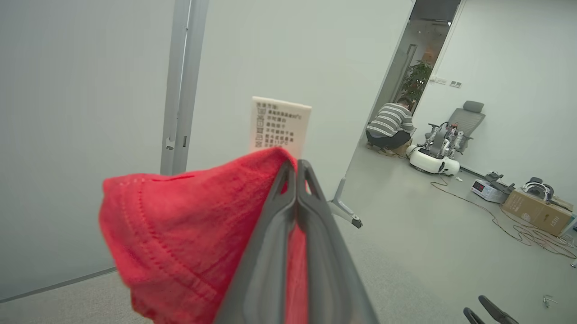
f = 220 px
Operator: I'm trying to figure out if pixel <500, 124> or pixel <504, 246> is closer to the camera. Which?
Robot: pixel <504, 246>
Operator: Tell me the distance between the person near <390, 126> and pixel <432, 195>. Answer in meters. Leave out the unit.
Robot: 0.96
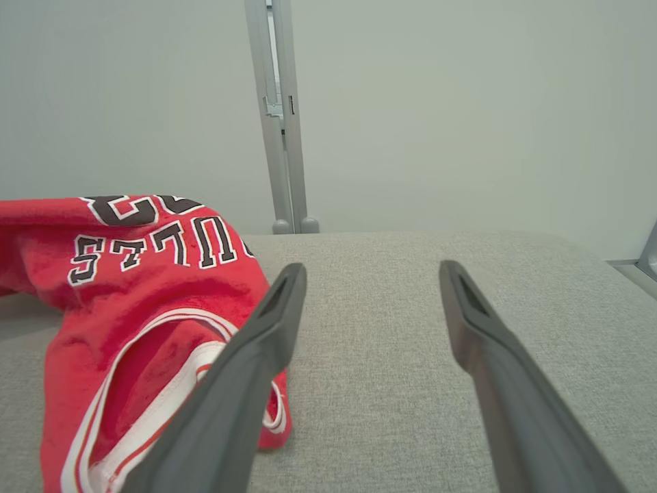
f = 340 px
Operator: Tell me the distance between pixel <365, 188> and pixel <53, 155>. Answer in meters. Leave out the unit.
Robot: 0.59
